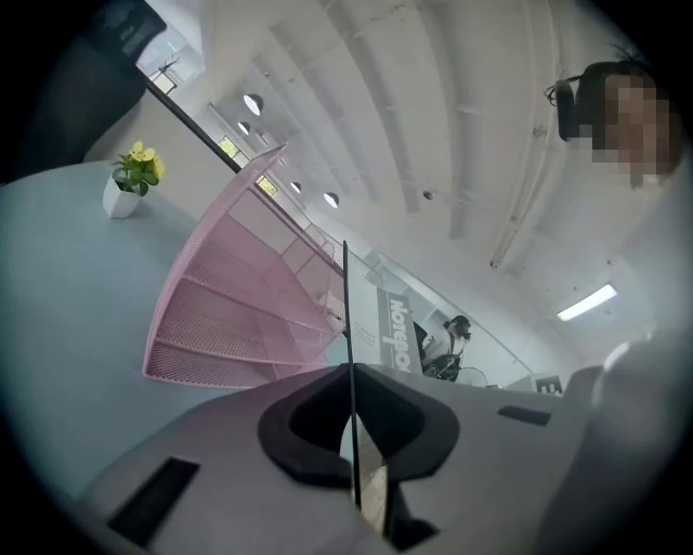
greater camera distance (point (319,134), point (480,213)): Point (319,134).
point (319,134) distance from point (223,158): 4.44 m.
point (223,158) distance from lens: 0.42 m.
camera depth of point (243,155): 4.22 m.
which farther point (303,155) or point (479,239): Point (303,155).
